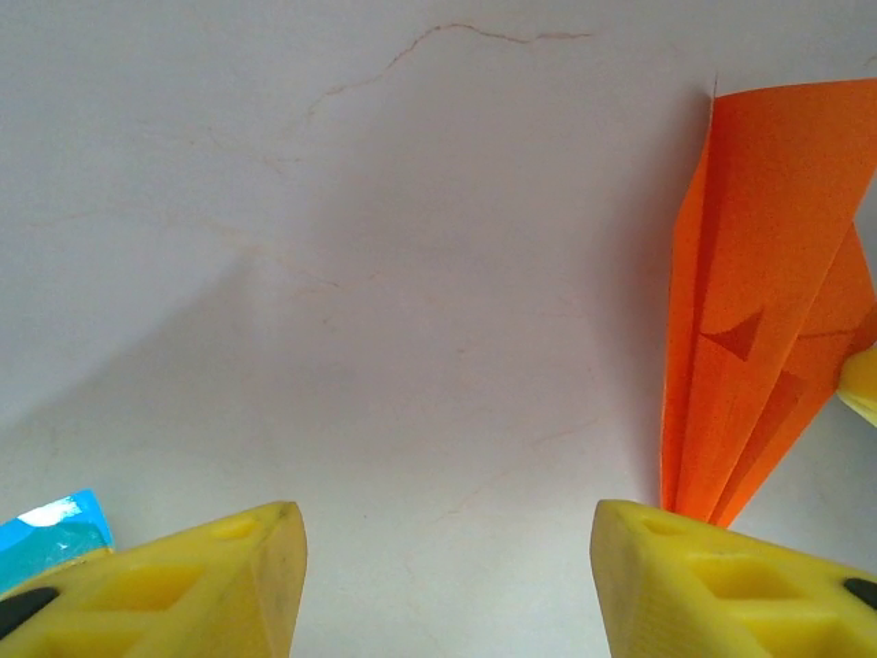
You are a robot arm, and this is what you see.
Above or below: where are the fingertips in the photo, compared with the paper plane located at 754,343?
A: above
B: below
B: below
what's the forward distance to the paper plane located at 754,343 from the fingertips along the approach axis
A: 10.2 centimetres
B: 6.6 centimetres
A: 10.2 centimetres
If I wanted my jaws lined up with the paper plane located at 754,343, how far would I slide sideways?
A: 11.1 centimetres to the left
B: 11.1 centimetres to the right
B: 11.1 centimetres to the right
